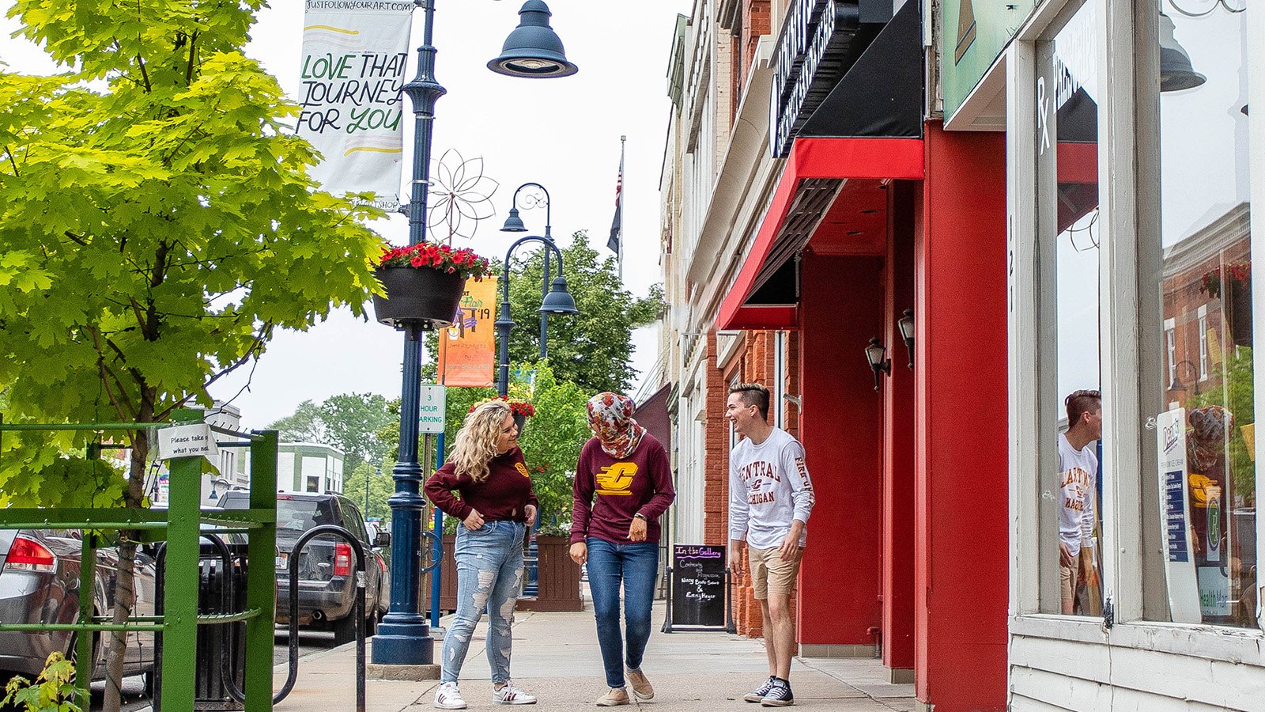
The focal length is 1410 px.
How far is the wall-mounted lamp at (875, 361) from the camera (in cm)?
1048.4
